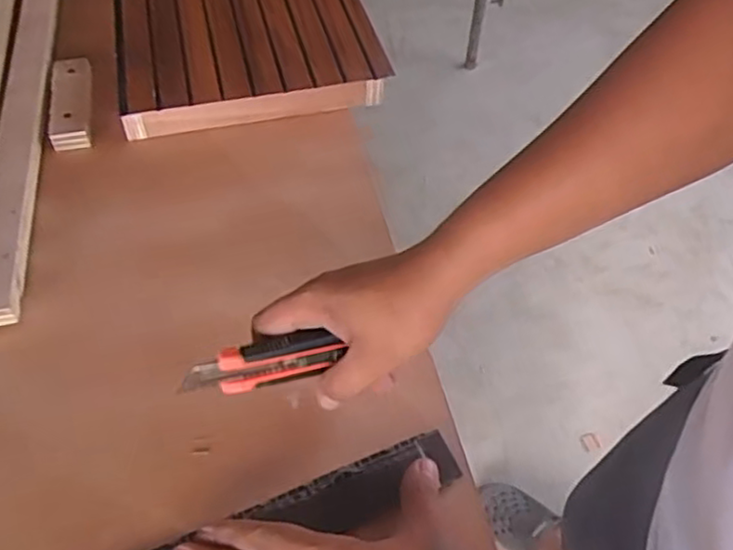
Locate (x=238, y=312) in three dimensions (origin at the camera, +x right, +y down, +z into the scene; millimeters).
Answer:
(-102, 30, 538)

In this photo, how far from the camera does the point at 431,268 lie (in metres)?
0.407

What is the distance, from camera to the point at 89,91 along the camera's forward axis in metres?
0.695

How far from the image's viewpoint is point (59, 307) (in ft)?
1.774

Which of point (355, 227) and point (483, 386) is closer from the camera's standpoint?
point (355, 227)

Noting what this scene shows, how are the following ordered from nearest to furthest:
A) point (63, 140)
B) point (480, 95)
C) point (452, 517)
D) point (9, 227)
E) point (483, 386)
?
point (452, 517) → point (9, 227) → point (63, 140) → point (483, 386) → point (480, 95)

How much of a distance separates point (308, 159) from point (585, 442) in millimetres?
1073

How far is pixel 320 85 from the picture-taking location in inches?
26.26

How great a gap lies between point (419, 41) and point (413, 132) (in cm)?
35.6

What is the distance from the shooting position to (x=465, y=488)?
0.448 meters

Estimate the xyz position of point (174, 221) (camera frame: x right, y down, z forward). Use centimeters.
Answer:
(-17.1, -4.7, 59.9)

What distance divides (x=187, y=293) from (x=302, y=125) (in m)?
0.241

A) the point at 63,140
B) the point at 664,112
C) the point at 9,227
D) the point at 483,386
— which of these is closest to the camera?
the point at 664,112

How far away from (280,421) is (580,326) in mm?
1253

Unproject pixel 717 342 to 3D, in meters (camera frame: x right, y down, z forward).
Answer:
(0.845, 0.162, 1.624)

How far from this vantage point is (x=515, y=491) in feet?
4.394

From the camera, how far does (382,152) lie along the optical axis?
2.158m

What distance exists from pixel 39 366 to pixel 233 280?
0.159 m

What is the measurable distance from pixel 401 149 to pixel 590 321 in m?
0.882

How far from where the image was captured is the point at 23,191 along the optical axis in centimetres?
60.1

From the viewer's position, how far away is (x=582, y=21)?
2.429m

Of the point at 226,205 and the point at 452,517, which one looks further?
the point at 226,205

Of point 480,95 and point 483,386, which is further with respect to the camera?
point 480,95
